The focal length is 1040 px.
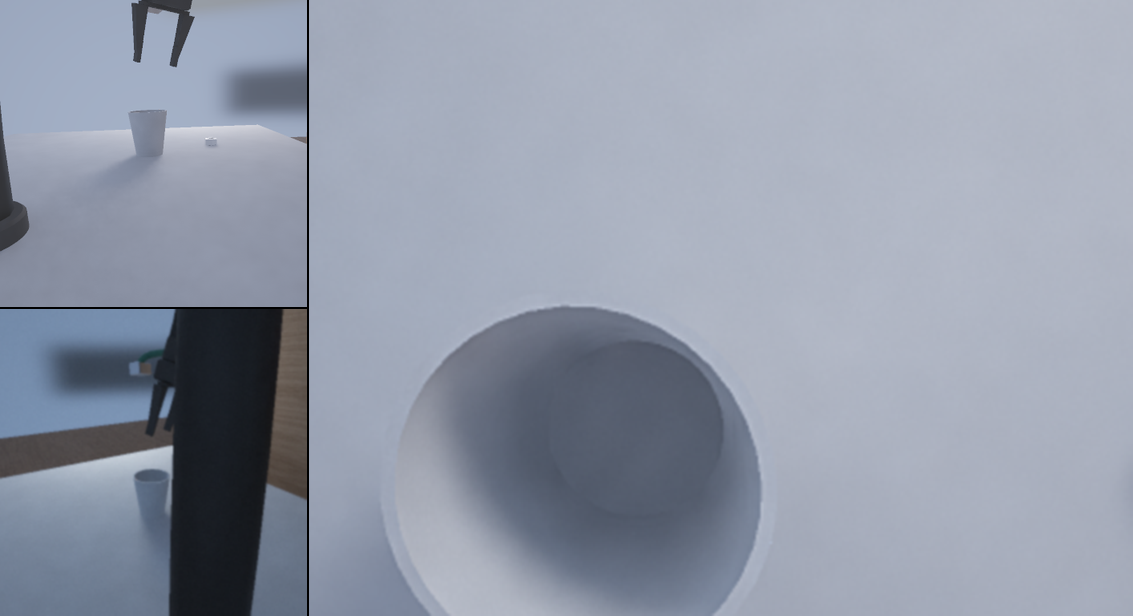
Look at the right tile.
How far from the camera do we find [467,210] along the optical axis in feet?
0.952

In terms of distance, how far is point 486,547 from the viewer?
0.757 feet

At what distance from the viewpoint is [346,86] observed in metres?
0.291

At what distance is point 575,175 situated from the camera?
28.8 cm

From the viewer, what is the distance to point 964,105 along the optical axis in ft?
0.925

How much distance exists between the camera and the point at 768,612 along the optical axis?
0.948ft

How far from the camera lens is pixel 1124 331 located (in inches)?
11.07
